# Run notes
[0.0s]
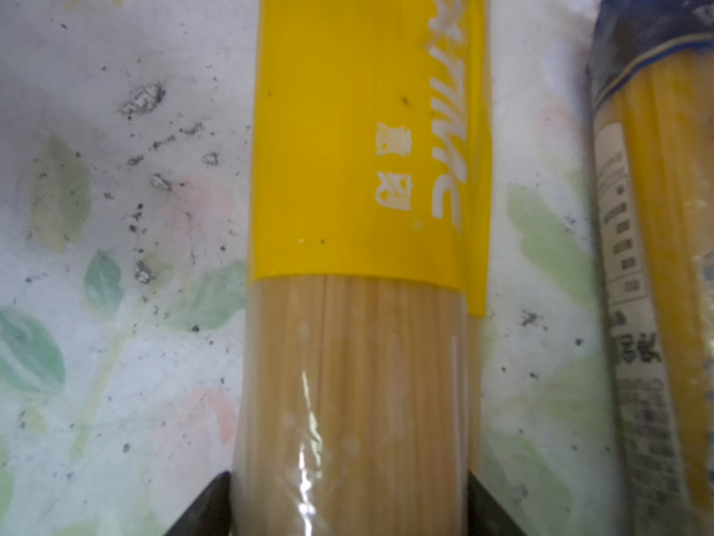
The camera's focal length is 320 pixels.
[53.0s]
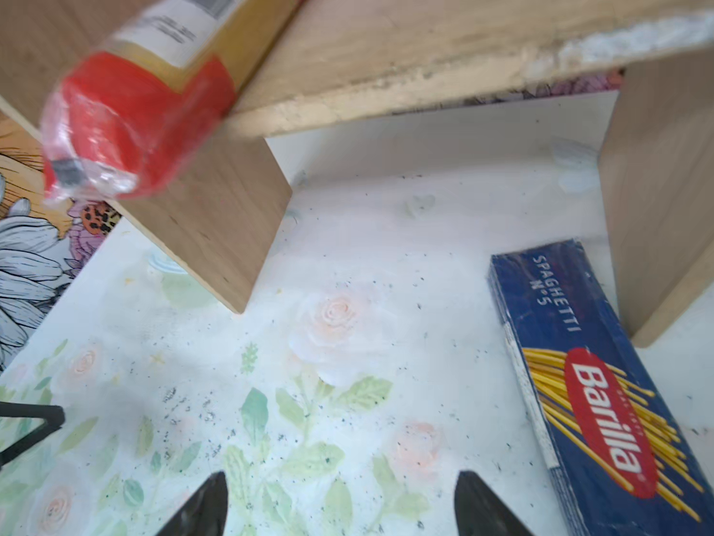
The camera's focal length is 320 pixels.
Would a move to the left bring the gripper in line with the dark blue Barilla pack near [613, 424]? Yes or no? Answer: No
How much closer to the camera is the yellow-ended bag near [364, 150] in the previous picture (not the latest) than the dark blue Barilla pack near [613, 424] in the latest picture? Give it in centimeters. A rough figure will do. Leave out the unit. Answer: 11
